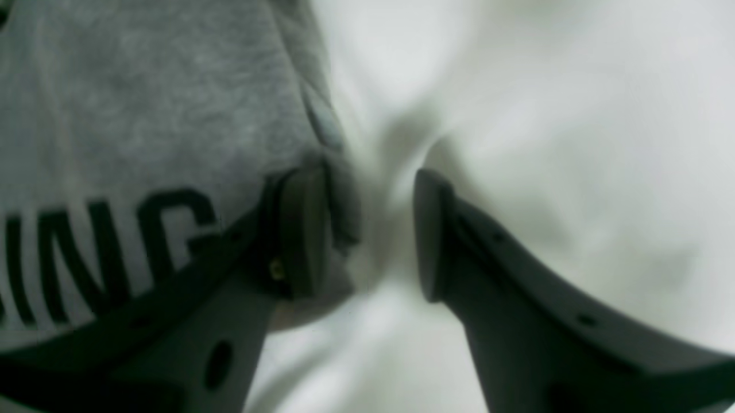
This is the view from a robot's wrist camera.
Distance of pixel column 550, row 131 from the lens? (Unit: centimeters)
Approximately 12.6 centimeters
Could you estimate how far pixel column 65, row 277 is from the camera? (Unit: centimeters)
Approximately 10.7 centimeters
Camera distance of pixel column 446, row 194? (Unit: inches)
Approximately 3.5 inches
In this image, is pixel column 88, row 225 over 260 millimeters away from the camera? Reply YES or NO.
NO
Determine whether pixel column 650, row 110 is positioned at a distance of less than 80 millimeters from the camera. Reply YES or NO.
NO
